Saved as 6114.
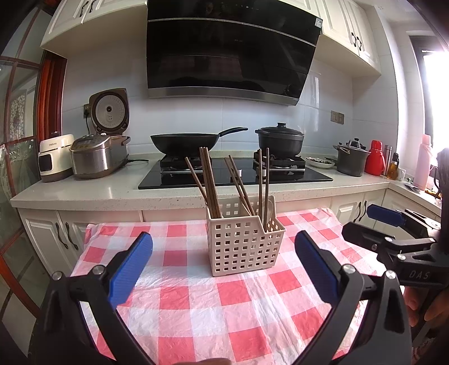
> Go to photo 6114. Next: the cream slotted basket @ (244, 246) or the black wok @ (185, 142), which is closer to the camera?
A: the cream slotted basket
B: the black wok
A
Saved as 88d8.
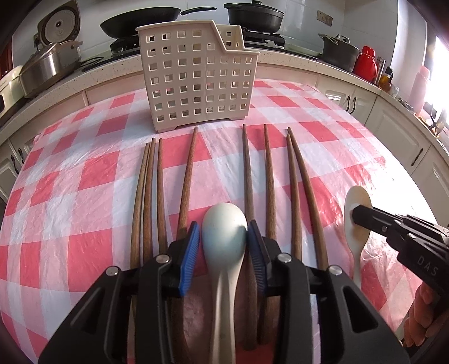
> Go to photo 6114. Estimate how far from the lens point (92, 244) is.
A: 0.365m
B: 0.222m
A
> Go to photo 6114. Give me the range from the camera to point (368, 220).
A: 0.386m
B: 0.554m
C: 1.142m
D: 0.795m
D
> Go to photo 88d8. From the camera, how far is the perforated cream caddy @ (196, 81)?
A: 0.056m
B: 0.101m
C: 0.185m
C
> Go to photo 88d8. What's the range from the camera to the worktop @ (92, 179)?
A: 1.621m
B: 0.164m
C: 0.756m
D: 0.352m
B
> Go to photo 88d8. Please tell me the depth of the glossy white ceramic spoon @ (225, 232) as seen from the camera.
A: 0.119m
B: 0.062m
A
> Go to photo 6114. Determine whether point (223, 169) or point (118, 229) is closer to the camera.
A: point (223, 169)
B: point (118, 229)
B
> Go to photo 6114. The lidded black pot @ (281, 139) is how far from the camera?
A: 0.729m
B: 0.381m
A
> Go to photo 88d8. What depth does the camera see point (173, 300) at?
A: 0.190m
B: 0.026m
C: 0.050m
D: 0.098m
D
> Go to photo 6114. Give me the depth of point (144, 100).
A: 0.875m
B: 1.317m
A
